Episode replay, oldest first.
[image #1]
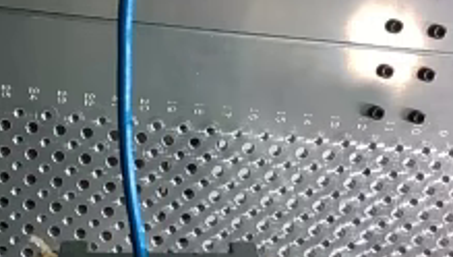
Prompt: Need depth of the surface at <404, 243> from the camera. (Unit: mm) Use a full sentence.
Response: The surface at <404, 243> sits 499 mm from the camera.

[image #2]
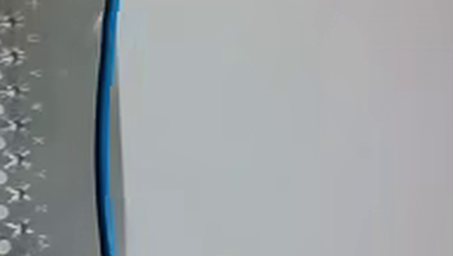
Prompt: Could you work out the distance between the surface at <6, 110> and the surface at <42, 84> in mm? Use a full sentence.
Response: The direct distance between the surface at <6, 110> and the surface at <42, 84> works out to 27 mm.

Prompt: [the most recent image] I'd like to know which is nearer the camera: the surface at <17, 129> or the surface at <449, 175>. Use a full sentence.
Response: Of the surface at <17, 129> and the surface at <449, 175>, the camera is closer to the surface at <17, 129>.

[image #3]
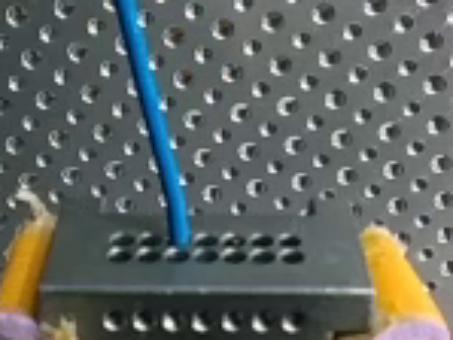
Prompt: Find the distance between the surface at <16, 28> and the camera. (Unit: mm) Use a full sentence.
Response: In this image, the depth of the surface at <16, 28> is roughly 364 mm.

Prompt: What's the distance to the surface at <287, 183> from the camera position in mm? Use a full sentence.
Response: The distance between the lens and the surface at <287, 183> is 407 mm.

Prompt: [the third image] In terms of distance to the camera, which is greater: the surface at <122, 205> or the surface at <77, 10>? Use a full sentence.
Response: Of the surface at <122, 205> and the surface at <77, 10>, the one with the larger depth is the surface at <122, 205>.

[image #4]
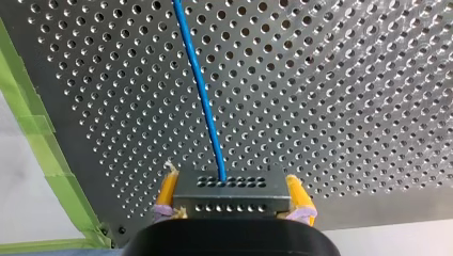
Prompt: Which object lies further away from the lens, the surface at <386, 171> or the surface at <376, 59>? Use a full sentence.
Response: Comparing the surface at <386, 171> with the surface at <376, 59>, the object at greater depth is the surface at <386, 171>.

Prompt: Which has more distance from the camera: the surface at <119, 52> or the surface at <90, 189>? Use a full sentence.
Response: Comparing the surface at <90, 189> with the surface at <119, 52>, the object at greater depth is the surface at <90, 189>.

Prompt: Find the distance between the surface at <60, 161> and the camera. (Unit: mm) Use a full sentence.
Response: In camera coordinates, the surface at <60, 161> has a depth of 424 mm.

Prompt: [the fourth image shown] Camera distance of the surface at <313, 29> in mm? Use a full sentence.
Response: The surface at <313, 29> appears at a camera distance of 316 mm.

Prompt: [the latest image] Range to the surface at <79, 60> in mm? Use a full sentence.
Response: The depth of the surface at <79, 60> is 350 mm.

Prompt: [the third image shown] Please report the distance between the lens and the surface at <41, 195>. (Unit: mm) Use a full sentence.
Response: The image puts the surface at <41, 195> at a depth of 414 mm.

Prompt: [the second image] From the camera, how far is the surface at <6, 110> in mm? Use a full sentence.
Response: From where the picture was taken, the surface at <6, 110> is about 392 mm away.

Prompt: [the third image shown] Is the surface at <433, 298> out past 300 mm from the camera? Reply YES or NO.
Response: YES

